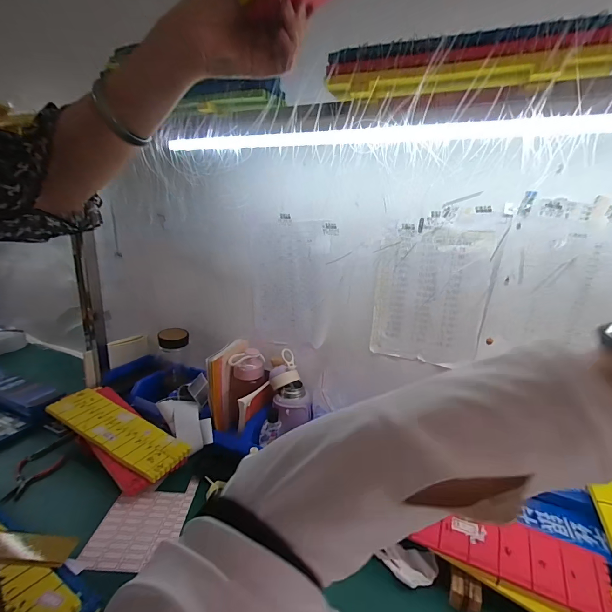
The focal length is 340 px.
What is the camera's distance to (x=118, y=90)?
34.8 centimetres

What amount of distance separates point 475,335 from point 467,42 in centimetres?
46.9

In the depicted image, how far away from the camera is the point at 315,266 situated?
763 mm

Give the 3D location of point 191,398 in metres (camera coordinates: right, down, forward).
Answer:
(-0.269, 0.217, 0.789)

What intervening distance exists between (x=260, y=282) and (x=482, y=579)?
0.668 meters

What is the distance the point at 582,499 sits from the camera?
1.912ft

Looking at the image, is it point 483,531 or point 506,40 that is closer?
point 506,40

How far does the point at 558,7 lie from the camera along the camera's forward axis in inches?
15.95

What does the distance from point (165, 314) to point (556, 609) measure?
958 millimetres

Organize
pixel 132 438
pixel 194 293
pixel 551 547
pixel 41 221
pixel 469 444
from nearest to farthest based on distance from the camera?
pixel 469 444 → pixel 41 221 → pixel 551 547 → pixel 132 438 → pixel 194 293

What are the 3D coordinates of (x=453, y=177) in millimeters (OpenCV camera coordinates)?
(269, -234, 612)

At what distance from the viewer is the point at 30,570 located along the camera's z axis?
1.629ft

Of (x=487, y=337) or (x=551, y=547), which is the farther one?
(x=487, y=337)

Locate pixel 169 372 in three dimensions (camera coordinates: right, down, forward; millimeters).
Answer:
(-360, 175, 888)

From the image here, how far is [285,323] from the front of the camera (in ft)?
2.710

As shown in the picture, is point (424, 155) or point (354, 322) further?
point (354, 322)

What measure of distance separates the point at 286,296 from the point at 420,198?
1.190 feet

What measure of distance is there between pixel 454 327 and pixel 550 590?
0.407 metres

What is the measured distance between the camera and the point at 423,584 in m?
0.506

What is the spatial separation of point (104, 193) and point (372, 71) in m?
0.829

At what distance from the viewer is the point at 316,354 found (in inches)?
31.42

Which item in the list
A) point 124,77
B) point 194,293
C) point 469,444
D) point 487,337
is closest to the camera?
point 469,444

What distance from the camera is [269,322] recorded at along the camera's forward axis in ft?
2.777
